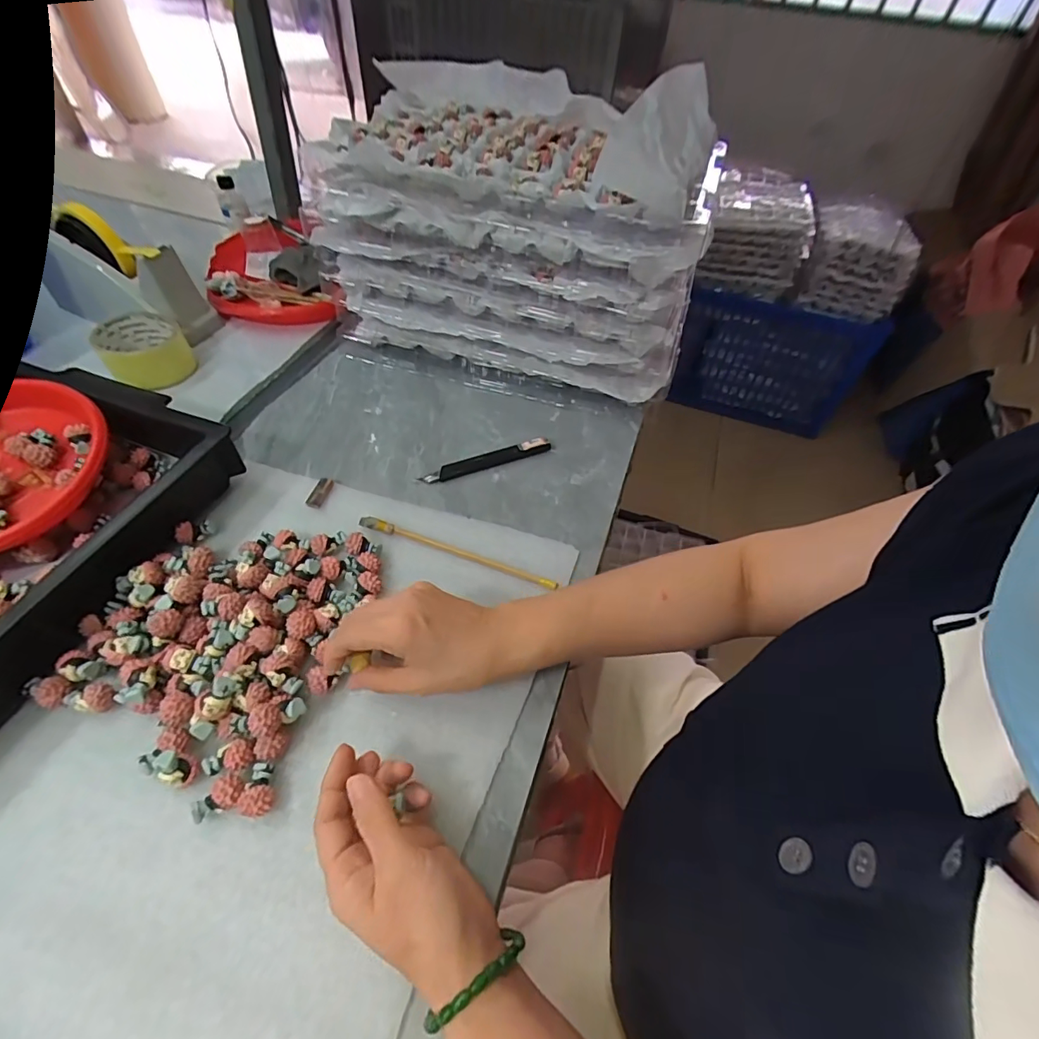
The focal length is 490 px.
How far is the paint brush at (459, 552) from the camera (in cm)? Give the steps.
Opposite edges: (360, 519), (560, 586)
True size across the view ≈ 18.2 cm
Size in pixels = √((560 - 360)² + (586 - 519)²) = 211 px
Depth = focal length · true size / size in pixels = 490 · 18.2 / 211 = 42.3 cm
